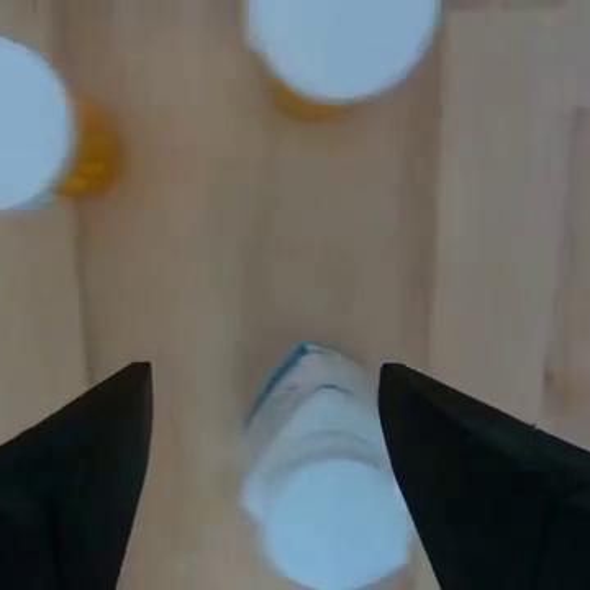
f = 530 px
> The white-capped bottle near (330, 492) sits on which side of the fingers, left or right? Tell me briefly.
The white-capped bottle near (330, 492) lies to the gripper's right.
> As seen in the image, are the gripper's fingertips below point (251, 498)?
No.
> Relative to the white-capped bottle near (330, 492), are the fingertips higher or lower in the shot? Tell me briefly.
In the shot, the fingertips appear higher than the white-capped bottle near (330, 492).
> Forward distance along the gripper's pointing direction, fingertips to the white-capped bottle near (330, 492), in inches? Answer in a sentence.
In the gripper's forward direction, the gap from the tips to the white-capped bottle near (330, 492) measures 0.9 inches.
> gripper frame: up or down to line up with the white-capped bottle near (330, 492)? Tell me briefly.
The gripper should go down.
